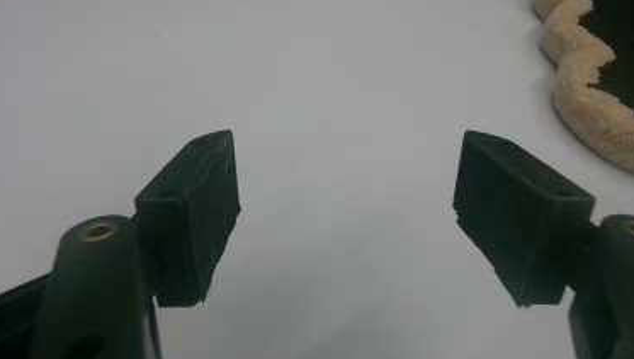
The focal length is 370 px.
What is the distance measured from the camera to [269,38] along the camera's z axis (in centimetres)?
29.9

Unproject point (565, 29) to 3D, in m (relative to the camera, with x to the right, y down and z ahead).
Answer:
(0.204, -0.123, 0.294)

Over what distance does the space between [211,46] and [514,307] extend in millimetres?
262

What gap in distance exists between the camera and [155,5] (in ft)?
1.041

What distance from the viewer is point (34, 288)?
6.4 cm

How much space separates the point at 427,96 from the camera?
0.879 feet

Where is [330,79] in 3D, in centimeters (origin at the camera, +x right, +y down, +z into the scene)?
(1.0, -7.4, 27.0)

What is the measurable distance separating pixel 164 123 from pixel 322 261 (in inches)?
5.09

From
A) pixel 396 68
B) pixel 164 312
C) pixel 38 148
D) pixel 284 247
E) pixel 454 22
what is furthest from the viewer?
pixel 454 22

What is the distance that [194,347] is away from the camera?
5.69 inches

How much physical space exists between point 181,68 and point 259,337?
0.640 feet

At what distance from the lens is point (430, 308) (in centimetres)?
16.3

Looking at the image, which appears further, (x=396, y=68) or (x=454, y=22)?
(x=454, y=22)

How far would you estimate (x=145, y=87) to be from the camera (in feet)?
0.800

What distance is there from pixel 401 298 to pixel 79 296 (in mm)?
135

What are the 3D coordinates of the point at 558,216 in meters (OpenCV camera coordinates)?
(0.049, 0.008, 0.073)

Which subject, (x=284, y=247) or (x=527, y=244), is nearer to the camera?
(x=527, y=244)

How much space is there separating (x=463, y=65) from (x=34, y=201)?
30.4cm

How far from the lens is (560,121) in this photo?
262mm

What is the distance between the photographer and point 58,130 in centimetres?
21.3

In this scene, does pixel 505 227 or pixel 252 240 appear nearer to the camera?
pixel 505 227

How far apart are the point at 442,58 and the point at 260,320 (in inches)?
10.02

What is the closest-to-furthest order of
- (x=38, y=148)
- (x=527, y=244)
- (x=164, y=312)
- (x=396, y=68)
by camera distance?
(x=527, y=244)
(x=164, y=312)
(x=38, y=148)
(x=396, y=68)
